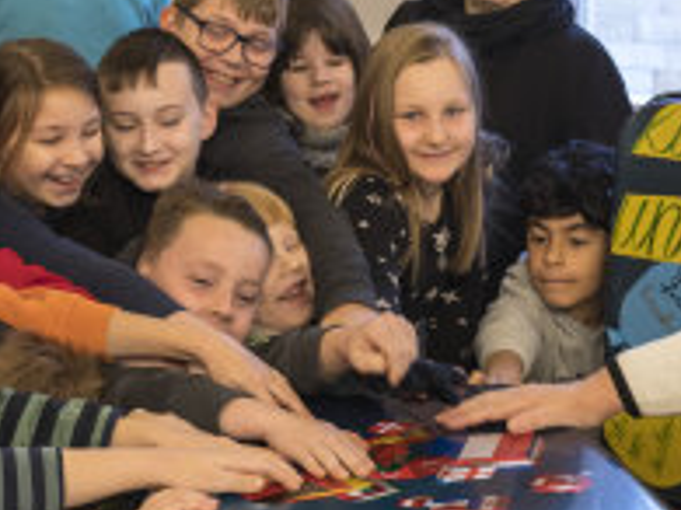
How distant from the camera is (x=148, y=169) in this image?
2.68m

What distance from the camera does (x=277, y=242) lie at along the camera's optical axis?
252 cm

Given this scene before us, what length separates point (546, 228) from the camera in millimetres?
2628

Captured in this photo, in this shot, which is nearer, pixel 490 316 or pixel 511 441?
pixel 511 441

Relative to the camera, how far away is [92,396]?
2066 millimetres

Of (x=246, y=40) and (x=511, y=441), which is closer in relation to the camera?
(x=511, y=441)

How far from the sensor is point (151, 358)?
7.01 feet

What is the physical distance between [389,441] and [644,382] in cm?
35

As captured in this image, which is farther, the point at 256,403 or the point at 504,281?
the point at 504,281

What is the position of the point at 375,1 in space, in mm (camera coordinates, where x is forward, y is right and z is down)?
(5379, 88, -647)

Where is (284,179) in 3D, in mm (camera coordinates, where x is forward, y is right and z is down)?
(2762, -75, -99)

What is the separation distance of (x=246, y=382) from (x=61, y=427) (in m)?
0.25

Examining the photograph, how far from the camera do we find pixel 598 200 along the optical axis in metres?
2.59

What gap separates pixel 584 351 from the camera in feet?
8.48

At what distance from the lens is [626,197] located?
2372mm

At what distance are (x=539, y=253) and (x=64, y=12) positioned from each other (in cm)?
149

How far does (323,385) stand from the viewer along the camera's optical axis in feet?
7.11

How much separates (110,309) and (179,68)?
0.59 meters

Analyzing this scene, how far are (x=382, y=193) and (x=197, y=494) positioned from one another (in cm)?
115

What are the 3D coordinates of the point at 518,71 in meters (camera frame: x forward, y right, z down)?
(3.55, 0.30, -0.31)

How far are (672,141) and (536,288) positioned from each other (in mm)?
372
